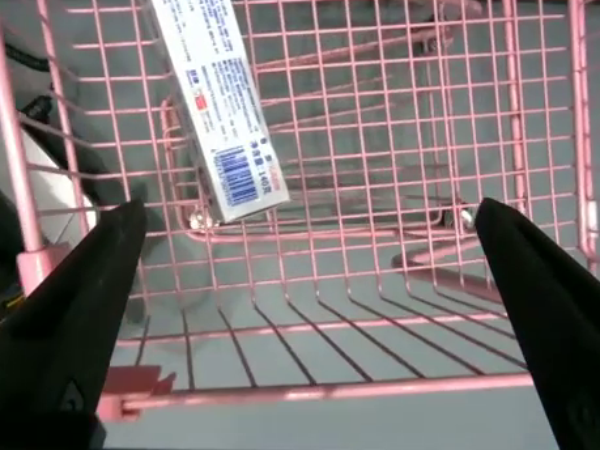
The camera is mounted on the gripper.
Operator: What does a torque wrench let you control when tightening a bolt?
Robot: How much torque is applied
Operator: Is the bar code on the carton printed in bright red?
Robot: No, the bar code is dark blue.
Operator: How far away from the viewer does the spot at (522, 442) sit? [inches] Use a full sentence.
Robot: The camera sees the spot at (522, 442) at a depth of 42.2 inches.
Operator: Compute the norm of the vector from the spot at (365, 416) to the spot at (218, 111). [inches] Use a full sentence.
Robot: The vector from the spot at (365, 416) to the spot at (218, 111) has a length of 36.1 inches.
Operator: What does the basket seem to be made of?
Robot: Coated metal wire
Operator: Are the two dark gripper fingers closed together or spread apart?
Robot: Spread apart
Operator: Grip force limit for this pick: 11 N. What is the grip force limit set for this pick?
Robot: 11 N
Operator: Camera distance of the spot at (218, 111)? [inches] Use a full sentence.
Robot: The spot at (218, 111) appears at a camera distance of 9.6 inches.
